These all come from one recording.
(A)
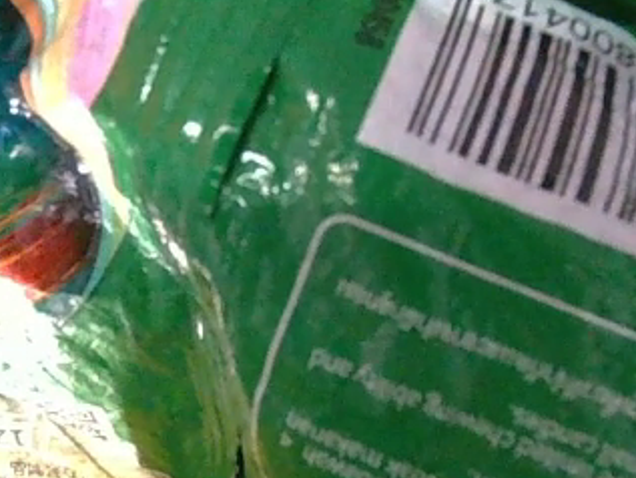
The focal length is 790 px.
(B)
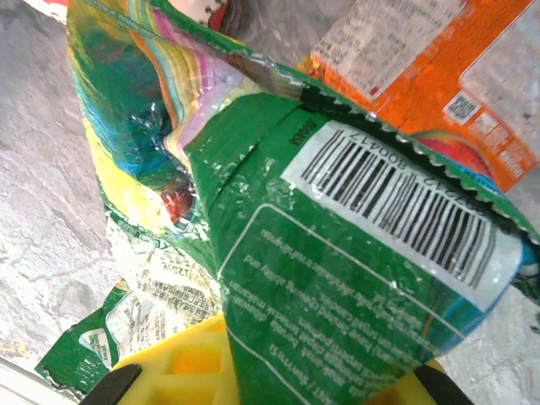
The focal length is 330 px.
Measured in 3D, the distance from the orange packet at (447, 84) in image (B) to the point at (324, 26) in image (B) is 8 centimetres.
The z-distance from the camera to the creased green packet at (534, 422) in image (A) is 5 centimetres.
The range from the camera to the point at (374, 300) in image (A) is 5 centimetres.
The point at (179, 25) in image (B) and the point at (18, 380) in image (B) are 32 centimetres apart.
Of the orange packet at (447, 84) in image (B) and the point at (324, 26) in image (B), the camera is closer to the orange packet at (447, 84) in image (B).
